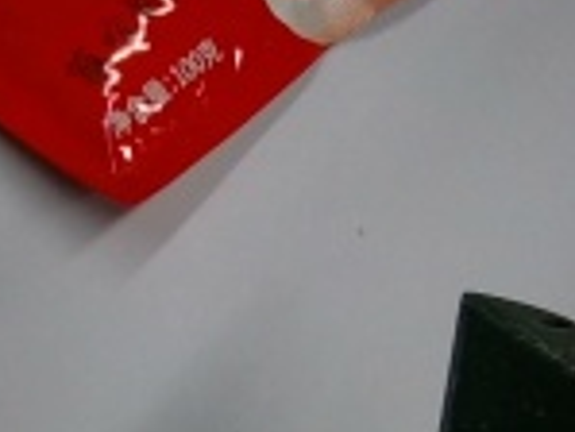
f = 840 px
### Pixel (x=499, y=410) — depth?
9.5 centimetres

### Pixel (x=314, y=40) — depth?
22.5 centimetres

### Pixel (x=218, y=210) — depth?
18.8 centimetres

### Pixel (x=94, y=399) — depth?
15.2 centimetres

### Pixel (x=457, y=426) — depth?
10.2 centimetres

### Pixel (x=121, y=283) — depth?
16.8 centimetres

